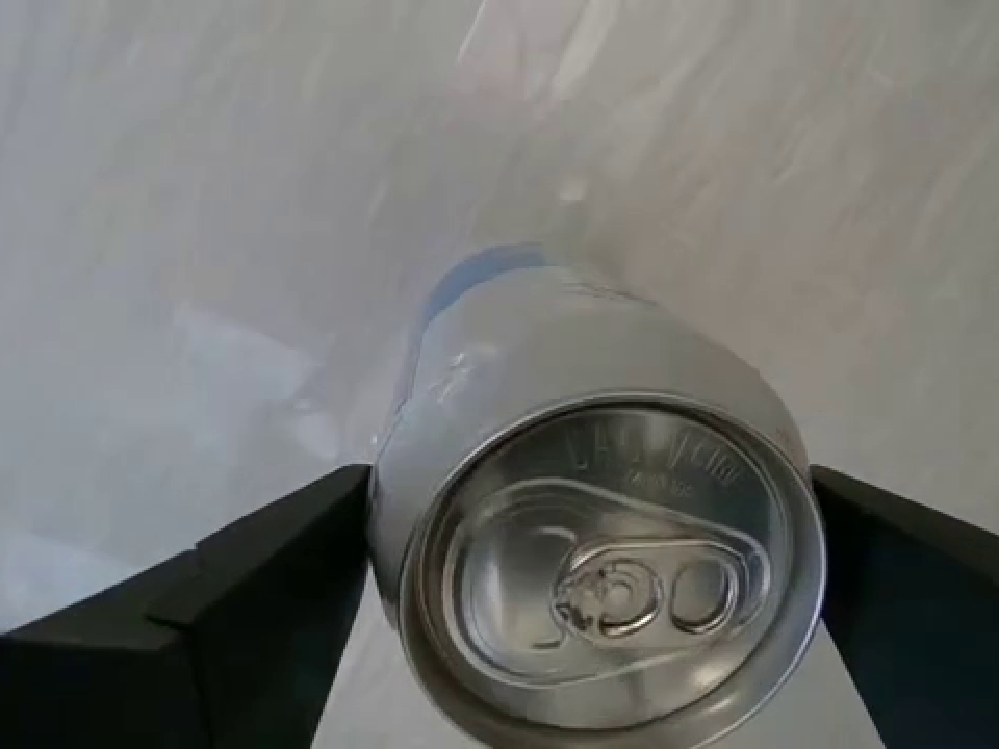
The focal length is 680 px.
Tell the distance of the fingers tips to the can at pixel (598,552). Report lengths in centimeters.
2.2 cm
